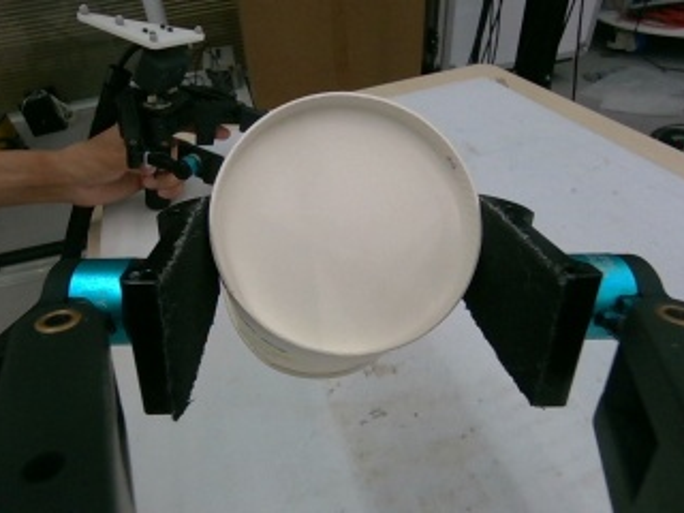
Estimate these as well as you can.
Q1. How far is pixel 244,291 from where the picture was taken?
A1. Somewhere near 91 mm.

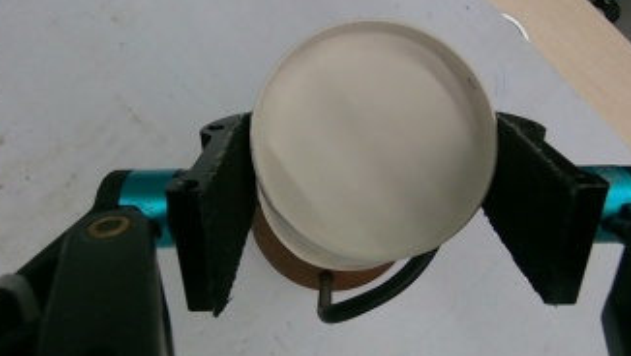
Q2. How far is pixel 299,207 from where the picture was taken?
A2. Somewhere near 95 mm.

